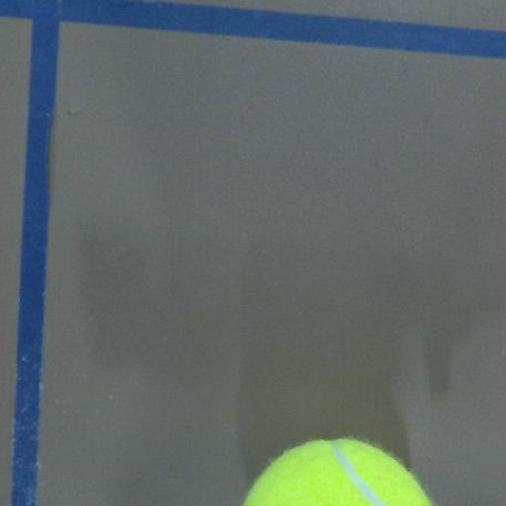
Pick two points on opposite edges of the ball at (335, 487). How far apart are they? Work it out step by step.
True span ≈ 5.8 cm
Edge pixels: (251, 487), (421, 487)
Apparent span = 421 - 251 = 170 px
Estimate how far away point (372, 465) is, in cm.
16.9
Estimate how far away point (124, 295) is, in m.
0.202
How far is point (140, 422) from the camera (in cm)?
20.6
